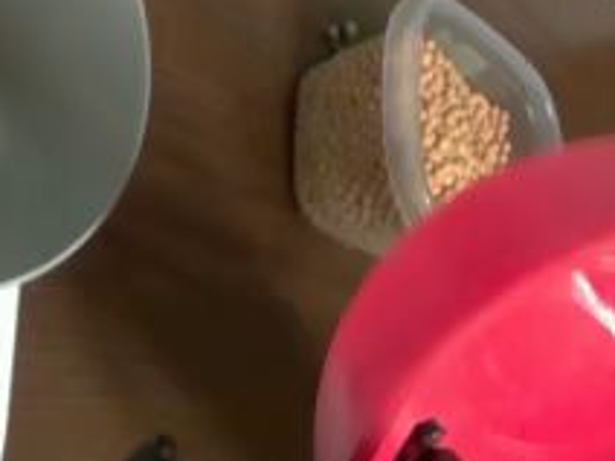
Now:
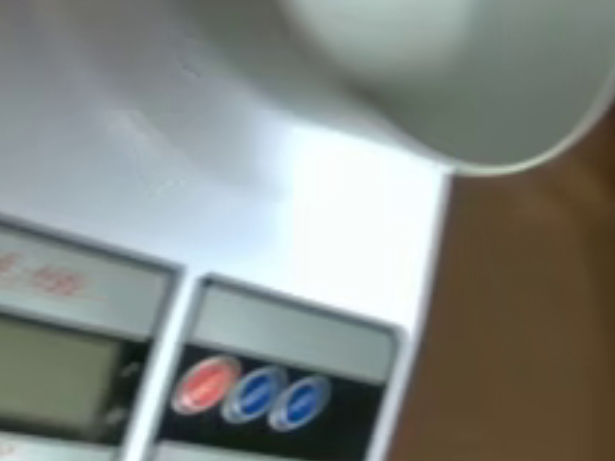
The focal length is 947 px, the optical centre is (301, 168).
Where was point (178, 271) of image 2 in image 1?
out of view
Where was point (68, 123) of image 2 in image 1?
out of view
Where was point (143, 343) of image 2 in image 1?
out of view
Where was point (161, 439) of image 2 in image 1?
out of view
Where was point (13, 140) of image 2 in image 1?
out of view
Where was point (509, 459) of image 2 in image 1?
out of view
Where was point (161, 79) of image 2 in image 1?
out of view
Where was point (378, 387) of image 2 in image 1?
out of view
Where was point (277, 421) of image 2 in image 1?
out of view
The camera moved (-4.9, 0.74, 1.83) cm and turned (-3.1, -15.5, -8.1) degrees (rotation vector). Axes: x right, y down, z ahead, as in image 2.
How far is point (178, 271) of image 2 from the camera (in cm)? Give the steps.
In image 1: out of view, so can't triangulate
Depth by eye: about 21.0 cm
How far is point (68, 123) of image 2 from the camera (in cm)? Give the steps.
In image 1: out of view, so can't triangulate
Depth by eye: about 19.2 cm
